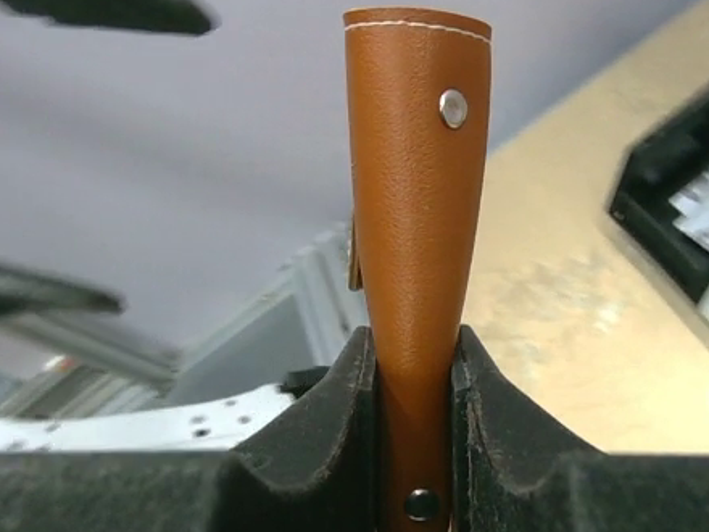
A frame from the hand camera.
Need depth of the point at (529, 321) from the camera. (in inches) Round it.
Its depth is about 22 inches.

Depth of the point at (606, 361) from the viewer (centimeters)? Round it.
Approximately 50 centimeters.

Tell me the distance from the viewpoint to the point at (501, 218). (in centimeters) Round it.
Somewhere near 63 centimeters.

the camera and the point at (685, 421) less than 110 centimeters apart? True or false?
true

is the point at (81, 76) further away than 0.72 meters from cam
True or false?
false

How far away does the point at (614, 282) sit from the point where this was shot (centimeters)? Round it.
The depth is 52 centimeters.

